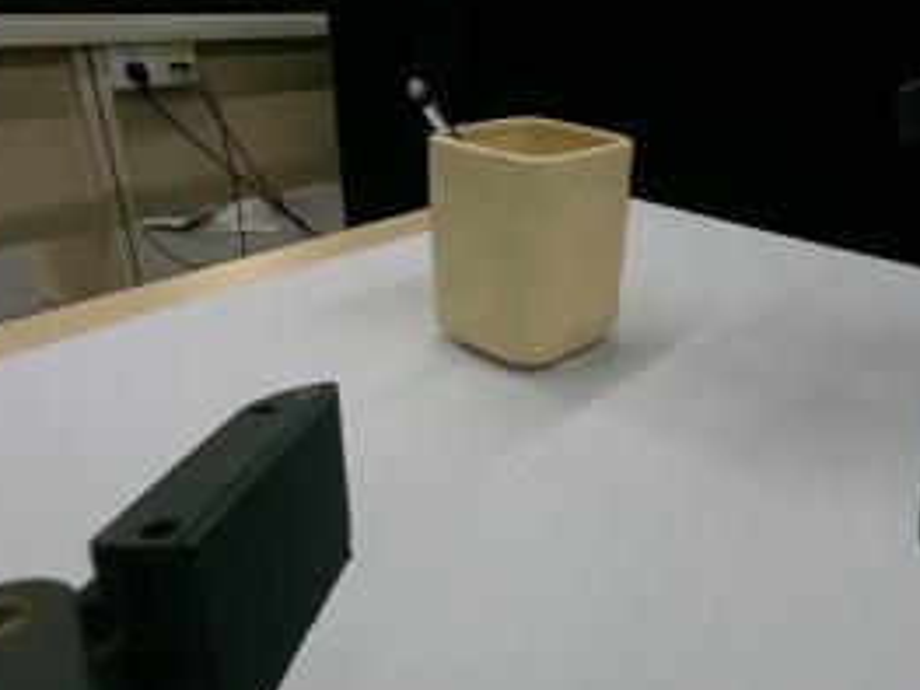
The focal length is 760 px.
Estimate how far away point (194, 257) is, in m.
1.655
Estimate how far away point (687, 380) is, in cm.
39.6
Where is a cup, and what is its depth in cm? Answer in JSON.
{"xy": [529, 176], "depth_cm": 34.2}
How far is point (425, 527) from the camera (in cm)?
28.5
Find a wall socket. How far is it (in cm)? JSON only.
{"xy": [162, 57], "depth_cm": 140.5}
